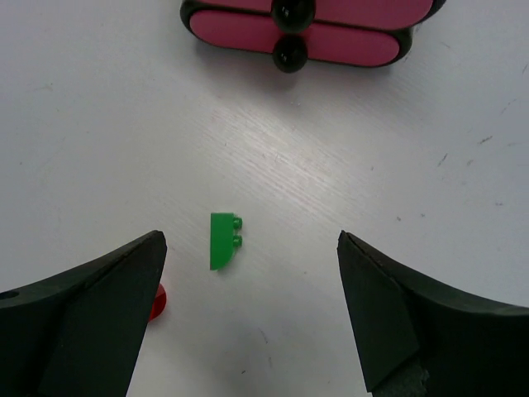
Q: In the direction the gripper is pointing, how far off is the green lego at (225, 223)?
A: 75 millimeters more.
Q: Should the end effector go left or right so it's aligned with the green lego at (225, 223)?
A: Left, that's it.
